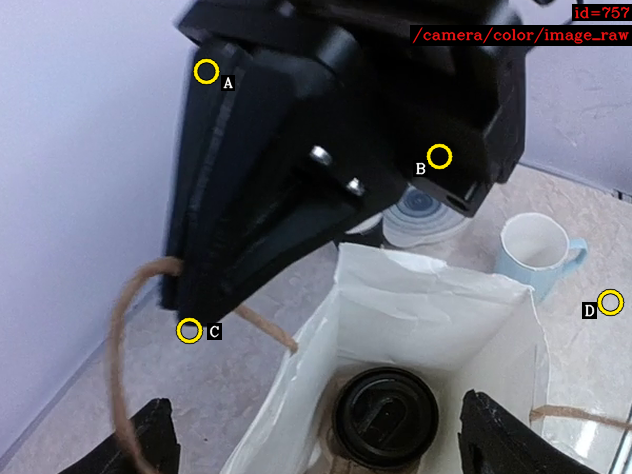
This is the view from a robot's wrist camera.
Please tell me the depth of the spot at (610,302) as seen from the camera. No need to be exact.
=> 39 centimeters
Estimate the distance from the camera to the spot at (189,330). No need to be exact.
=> 53 centimeters
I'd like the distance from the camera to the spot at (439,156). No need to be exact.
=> 10 centimeters
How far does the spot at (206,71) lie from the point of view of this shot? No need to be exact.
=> 8 centimeters
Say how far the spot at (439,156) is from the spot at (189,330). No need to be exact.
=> 52 centimeters
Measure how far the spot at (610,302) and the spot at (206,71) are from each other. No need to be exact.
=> 54 centimeters
